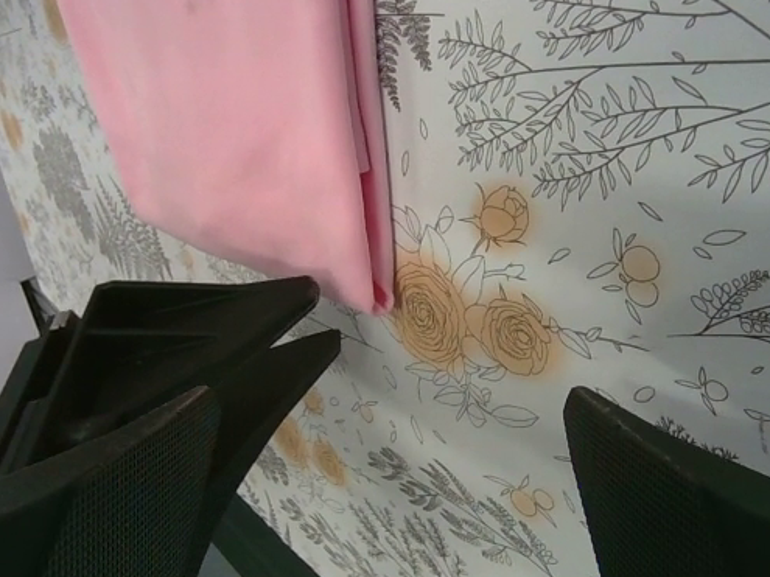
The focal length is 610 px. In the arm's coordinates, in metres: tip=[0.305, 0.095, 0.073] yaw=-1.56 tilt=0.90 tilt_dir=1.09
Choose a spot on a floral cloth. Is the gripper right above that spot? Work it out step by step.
Floral cloth: pixel (641, 170)
Spot straight below the gripper: (542, 319)
Error right in the image ~ 0.023 m
Error up in the image ~ 0.050 m
Image right, in the arm's axes = (cos(yaw), sin(yaw)) = (cos(-1.56), sin(-1.56)) = (0.011, -1.000)
Image up, in the arm's axes = (-sin(yaw), cos(yaw)) = (1.000, 0.011)
Move = error right * image right + error up * image up = 0.023 * (0.011, -1.000) + 0.050 * (1.000, 0.011) = (0.050, -0.022) m
Goal = tip + move = (0.305, 0.095) + (0.050, -0.022) = (0.355, 0.073) m
Distance to move = sqrt(0.050**2 + (-0.022)**2) = 0.055 m
Lined up (within 0.02 m)? 0.055 >= 0.02, so no
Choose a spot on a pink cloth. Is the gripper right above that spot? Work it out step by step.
Pink cloth: pixel (224, 50)
Spot straight below the gripper: (542, 319)
Error right in the image ~ -0.140 m
Error up in the image ~ 0.069 m
Image right, in the arm's axes = (cos(yaw), sin(yaw)) = (cos(-1.56), sin(-1.56)) = (0.011, -1.000)
Image up, in the arm's axes = (-sin(yaw), cos(yaw)) = (1.000, 0.011)
Move = error right * image right + error up * image up = -0.140 * (0.011, -1.000) + 0.069 * (1.000, 0.011) = (0.067, 0.141) m
Goal = tip + move = (0.305, 0.095) + (0.067, 0.141) = (0.372, 0.236) m
Distance to move = sqrt(0.067**2 + 0.141**2) = 0.156 m
Lined up (within 0.02 m)? 0.156 >= 0.02, so no
